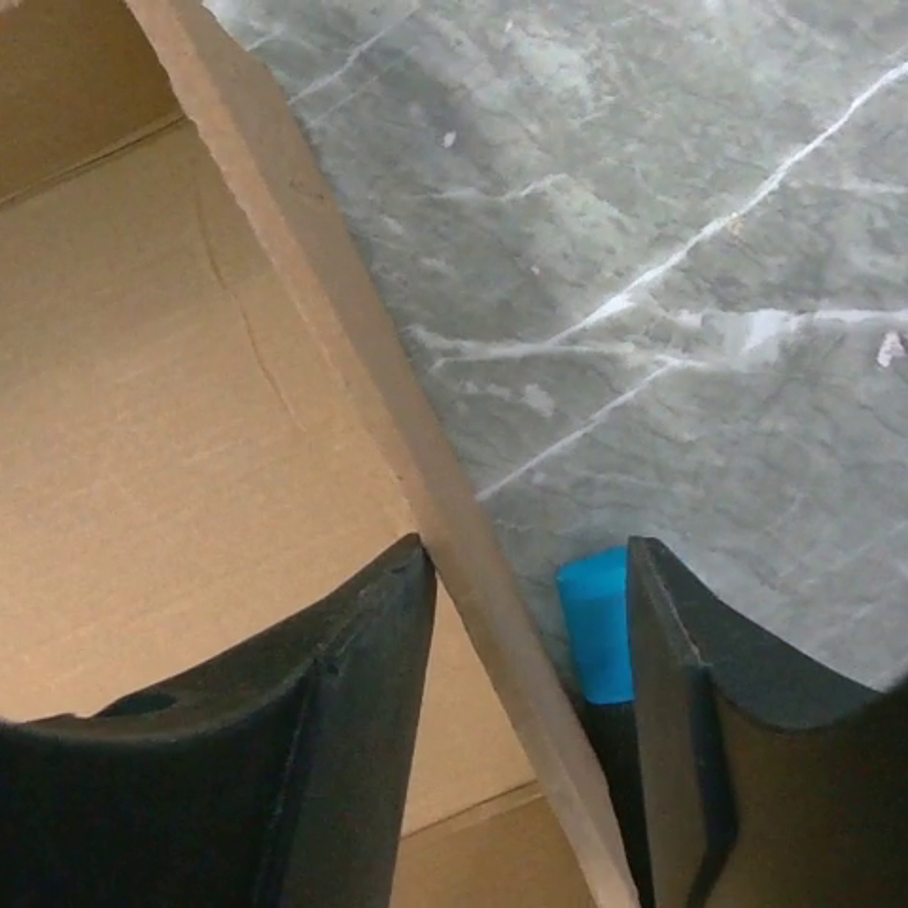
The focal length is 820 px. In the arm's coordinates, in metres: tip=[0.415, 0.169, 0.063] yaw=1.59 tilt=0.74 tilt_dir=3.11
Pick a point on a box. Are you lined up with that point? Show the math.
Box: at (95, 436)
Spot straight below the gripper: (532, 499)
Offset right in the picture ~ -0.101 m
Offset up in the picture ~ 0.017 m
Picture right, in the arm's axes = (cos(yaw), sin(yaw)) = (cos(1.59), sin(1.59)) = (-0.019, 1.000)
Picture up, in the arm's axes = (-sin(yaw), cos(yaw)) = (-1.000, -0.019)
Move = offset right * picture right + offset up * picture up = -0.101 * (-0.019, 1.000) + 0.017 * (-1.000, -0.019) = (-0.015, -0.101) m
Goal = tip + move = (0.415, 0.169) + (-0.015, -0.101) = (0.400, 0.068) m
Distance to move = sqrt((-0.015)**2 + (-0.101)**2) = 0.102 m
Lined up (within 0.02 m)? 0.102 >= 0.02, so no
